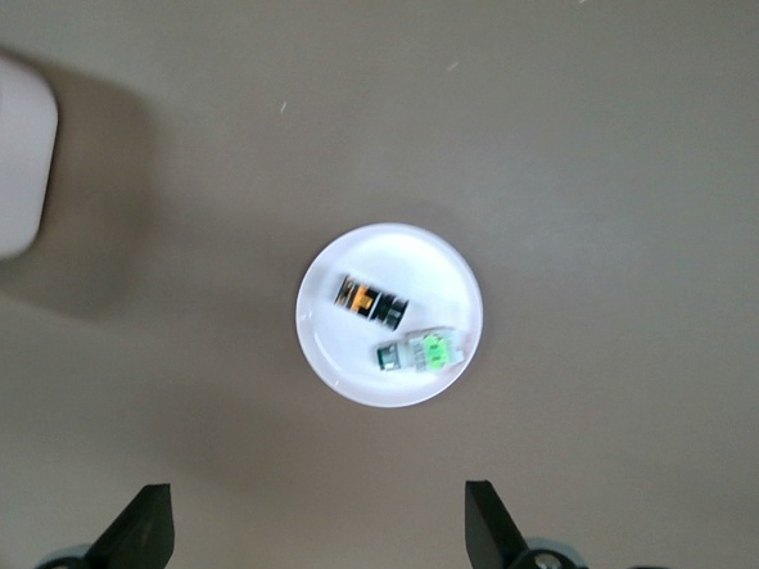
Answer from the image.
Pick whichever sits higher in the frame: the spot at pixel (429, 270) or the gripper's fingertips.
The spot at pixel (429, 270).

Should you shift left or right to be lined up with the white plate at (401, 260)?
Right.

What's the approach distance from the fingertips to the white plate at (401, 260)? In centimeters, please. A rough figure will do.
Around 34 centimeters.

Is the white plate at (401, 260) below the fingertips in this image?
No.

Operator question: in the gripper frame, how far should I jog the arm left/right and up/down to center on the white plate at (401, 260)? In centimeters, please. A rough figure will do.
Right 6 centimeters / up 7 centimeters.

